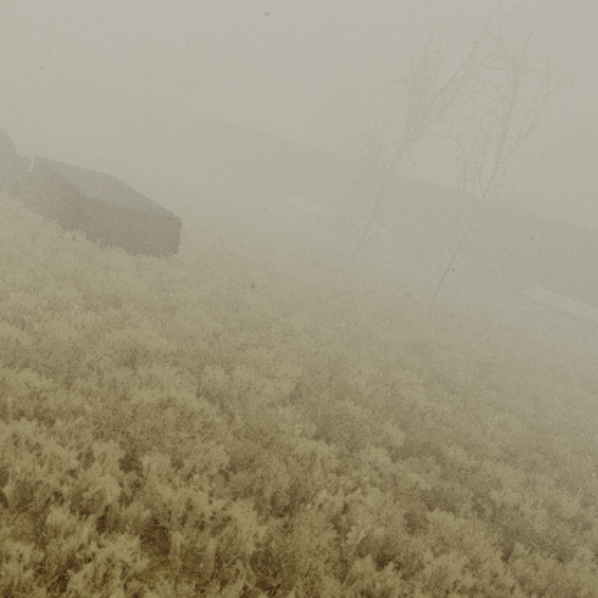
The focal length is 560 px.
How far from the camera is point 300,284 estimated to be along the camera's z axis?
660 inches

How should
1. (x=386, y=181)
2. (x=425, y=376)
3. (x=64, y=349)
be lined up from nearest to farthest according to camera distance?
(x=64, y=349), (x=425, y=376), (x=386, y=181)

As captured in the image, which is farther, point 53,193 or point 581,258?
point 581,258

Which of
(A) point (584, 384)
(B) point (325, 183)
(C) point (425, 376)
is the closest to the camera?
(C) point (425, 376)

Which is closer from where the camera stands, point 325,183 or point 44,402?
point 44,402

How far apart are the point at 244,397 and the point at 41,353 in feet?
10.3

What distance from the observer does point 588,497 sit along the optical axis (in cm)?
1017

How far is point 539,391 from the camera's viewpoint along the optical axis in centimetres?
1570

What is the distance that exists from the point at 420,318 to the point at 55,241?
39.5 feet

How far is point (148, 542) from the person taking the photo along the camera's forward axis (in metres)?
5.43

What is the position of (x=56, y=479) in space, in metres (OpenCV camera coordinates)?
(-2.44, 1.82, 5.42)

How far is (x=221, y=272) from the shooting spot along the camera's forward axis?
16215 mm

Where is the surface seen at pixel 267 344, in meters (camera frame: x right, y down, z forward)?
(-0.68, 0.88, 11.12)

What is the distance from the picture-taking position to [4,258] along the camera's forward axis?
33.7 ft

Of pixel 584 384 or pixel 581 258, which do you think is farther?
pixel 581 258

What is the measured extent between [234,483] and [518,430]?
7618 millimetres

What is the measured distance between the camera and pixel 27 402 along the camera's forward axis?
650 cm

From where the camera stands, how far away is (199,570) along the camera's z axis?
5.35 meters

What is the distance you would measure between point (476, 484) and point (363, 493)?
1.96 m

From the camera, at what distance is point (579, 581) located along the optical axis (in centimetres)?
759
